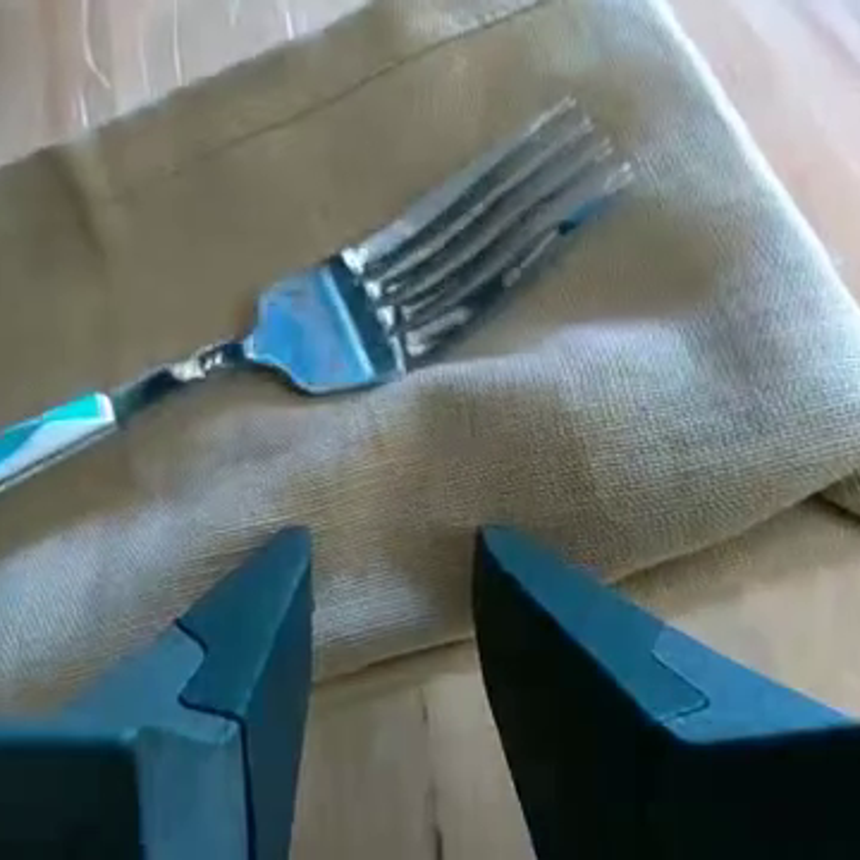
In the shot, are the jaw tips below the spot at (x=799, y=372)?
Yes.
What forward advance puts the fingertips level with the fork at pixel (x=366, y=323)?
Roughly 39 millimetres.
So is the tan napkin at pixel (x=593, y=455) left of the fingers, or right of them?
It's right for the tan napkin at pixel (x=593, y=455).
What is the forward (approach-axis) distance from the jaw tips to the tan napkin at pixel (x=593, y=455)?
Approx. 8 millimetres.
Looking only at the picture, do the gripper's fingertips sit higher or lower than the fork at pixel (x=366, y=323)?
The gripper's fingertips are lower in the picture.
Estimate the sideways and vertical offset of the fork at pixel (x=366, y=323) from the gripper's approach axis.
It's 4 millimetres left and 26 millimetres up.
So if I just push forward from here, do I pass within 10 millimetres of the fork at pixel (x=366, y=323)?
No.
